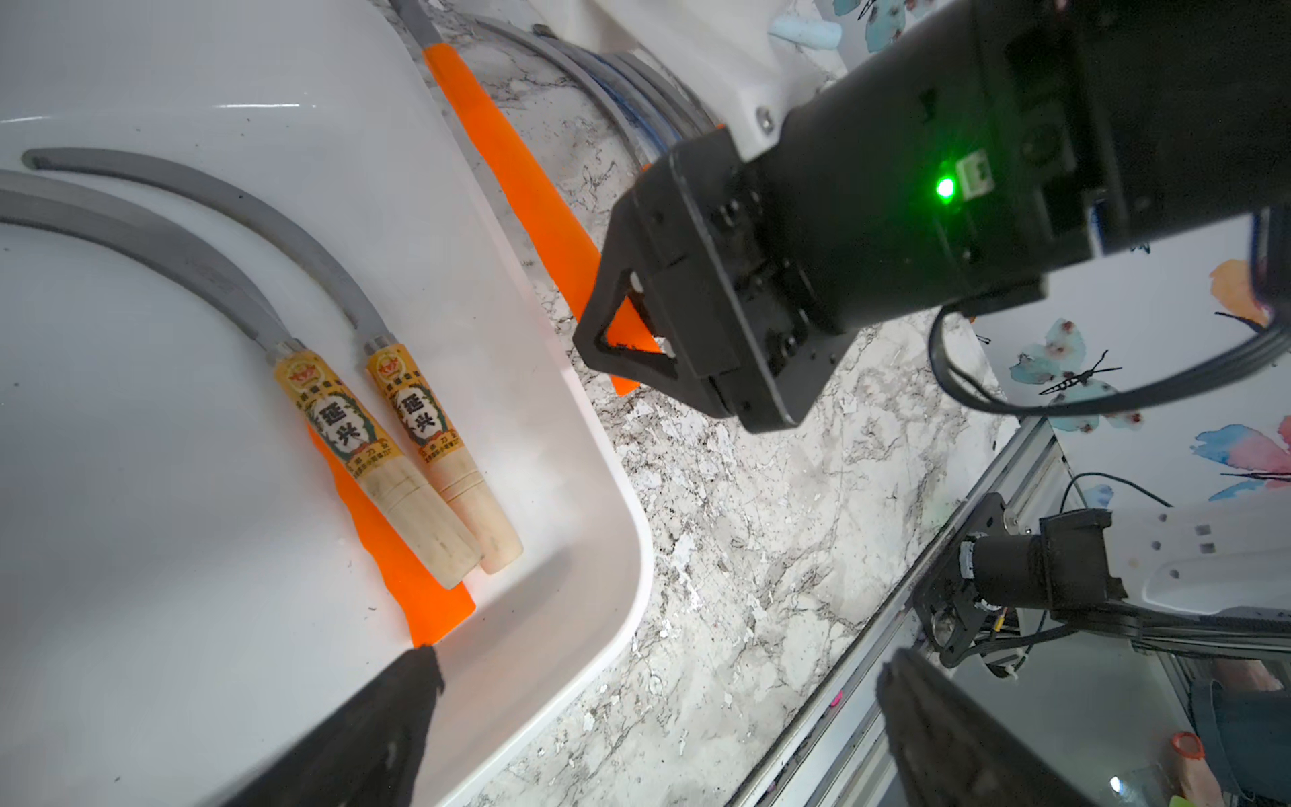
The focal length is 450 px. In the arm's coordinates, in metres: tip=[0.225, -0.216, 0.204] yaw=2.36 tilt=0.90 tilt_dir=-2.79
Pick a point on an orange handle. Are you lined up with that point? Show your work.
Orange handle: pixel (419, 600)
Where the gripper would land, going straight down: (489, 606)
Error right in the image ≈ -0.037 m
Error up in the image ≈ 0.005 m
Image right, in the arm's axes = (cos(yaw), sin(yaw)) = (cos(2.36), sin(2.36)) = (-0.710, 0.704)
Image up, in the arm's axes = (-sin(yaw), cos(yaw)) = (-0.704, -0.710)
Move = error right * image right + error up * image up = -0.037 * (-0.710, 0.704) + 0.005 * (-0.704, -0.710) = (0.023, -0.030) m
New position = tip + move = (0.225, -0.216) + (0.023, -0.030) = (0.248, -0.246) m
Distance to move = sqrt(0.023^2 + (-0.030)^2) = 0.038 m
Lined up (within 0.02 m)? 0.038 >= 0.02, so no
